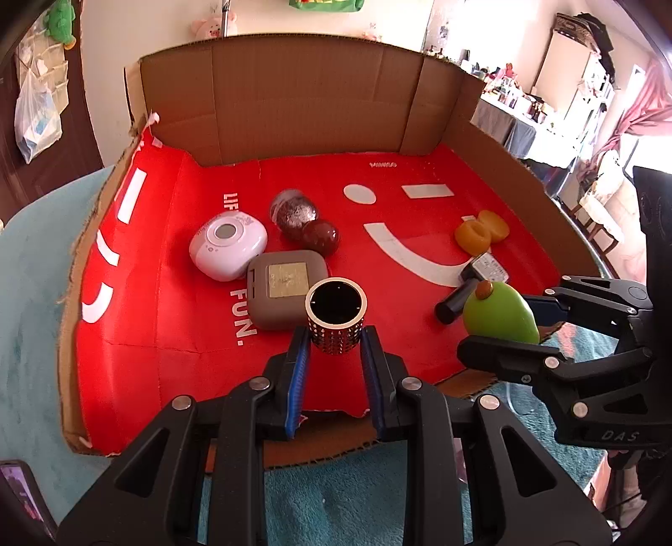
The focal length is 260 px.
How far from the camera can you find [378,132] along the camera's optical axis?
0.271m

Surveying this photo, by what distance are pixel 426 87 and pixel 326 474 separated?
1.169 ft

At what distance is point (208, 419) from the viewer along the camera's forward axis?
2.53 inches

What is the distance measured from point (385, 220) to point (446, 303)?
96 millimetres

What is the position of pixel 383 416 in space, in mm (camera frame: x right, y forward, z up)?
(15, 69, -45)

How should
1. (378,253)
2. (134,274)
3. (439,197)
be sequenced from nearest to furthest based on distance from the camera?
(134,274) → (378,253) → (439,197)

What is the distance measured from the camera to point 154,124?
0.174 meters

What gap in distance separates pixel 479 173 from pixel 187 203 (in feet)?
1.021

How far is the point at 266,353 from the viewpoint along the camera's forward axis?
0.137m

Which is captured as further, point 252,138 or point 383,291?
point 252,138

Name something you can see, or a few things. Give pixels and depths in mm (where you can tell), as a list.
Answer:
- grey case (286, 288): 143 mm
- studded gold cylinder (335, 317)
- dark red ball (321, 237): 169 mm
- toy (500, 313): 103 mm
- red mat (168, 319): 125 mm
- silver ball (294, 210): 175 mm

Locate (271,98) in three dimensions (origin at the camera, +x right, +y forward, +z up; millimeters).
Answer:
(-59, 205, 163)

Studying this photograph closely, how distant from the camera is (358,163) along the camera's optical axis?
0.901 feet

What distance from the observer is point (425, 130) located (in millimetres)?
282

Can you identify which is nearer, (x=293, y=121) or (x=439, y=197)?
(x=293, y=121)

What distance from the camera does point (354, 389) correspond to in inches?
5.07

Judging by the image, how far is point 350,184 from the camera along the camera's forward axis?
24.7cm

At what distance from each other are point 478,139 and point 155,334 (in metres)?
0.355
